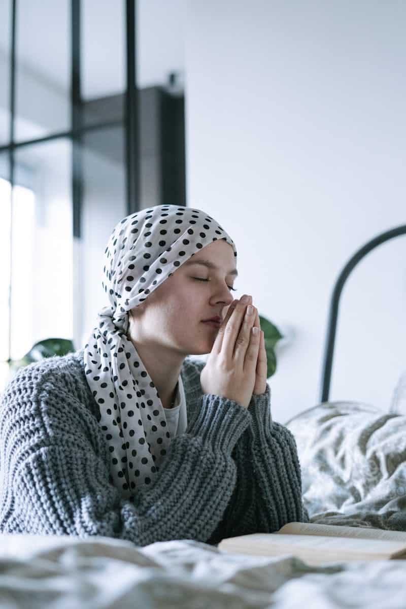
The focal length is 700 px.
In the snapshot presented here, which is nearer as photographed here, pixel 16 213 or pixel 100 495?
pixel 100 495

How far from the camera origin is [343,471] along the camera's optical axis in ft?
5.41

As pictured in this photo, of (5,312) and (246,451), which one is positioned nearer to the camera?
(246,451)

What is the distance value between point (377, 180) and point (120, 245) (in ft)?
4.31

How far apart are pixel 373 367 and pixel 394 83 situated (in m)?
0.97

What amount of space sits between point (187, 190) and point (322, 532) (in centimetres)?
196

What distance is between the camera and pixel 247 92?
8.87ft

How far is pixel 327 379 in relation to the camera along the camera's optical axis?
7.50 feet

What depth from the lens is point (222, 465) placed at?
112cm

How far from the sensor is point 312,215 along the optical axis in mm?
2500

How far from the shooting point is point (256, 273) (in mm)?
2598

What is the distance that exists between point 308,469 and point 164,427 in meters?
0.56

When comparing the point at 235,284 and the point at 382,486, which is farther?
the point at 235,284

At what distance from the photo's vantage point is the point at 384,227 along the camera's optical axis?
2350 millimetres

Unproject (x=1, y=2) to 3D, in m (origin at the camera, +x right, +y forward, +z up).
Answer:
(-0.95, 3.30, 1.42)

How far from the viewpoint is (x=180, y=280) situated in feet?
4.23

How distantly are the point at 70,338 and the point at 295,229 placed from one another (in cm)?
122

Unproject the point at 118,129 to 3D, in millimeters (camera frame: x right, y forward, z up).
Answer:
(-392, 3258, 811)

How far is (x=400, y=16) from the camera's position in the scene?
2.41 metres

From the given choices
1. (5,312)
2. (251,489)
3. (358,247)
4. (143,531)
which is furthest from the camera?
(5,312)

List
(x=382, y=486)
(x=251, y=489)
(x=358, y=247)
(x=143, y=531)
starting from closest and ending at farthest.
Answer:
(x=143, y=531)
(x=251, y=489)
(x=382, y=486)
(x=358, y=247)

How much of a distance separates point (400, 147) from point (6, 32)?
1968mm

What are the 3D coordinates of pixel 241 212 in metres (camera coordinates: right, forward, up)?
(0.15, 2.66, 0.35)
